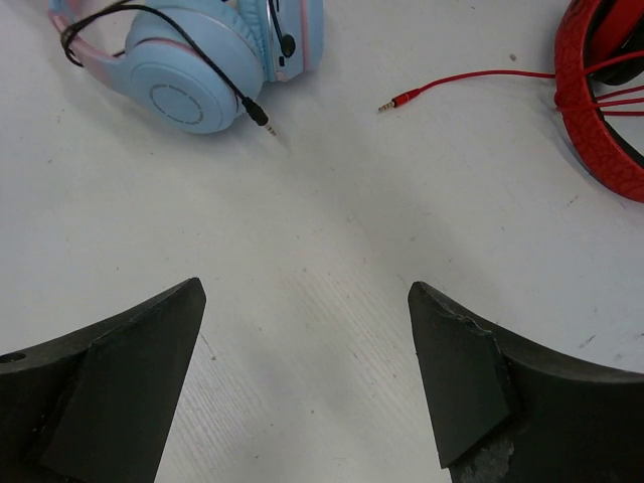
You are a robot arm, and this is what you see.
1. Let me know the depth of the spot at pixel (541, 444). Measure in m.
approx. 0.063 m
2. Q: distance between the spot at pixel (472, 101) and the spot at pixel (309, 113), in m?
approx. 0.130 m
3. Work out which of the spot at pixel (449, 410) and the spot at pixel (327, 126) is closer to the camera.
the spot at pixel (449, 410)
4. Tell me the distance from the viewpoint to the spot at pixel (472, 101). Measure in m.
approx. 0.310 m
